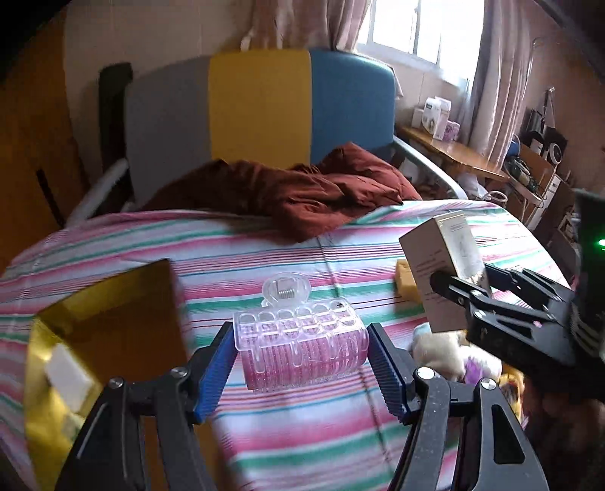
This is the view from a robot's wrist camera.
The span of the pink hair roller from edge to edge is 2.5in.
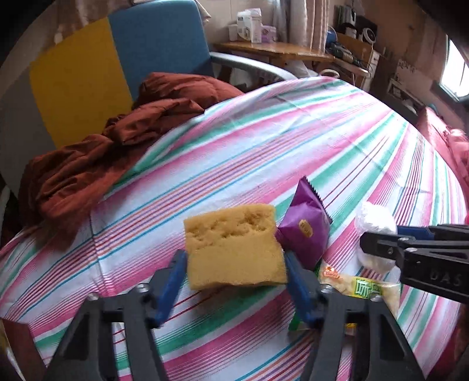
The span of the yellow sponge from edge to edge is 2.5in.
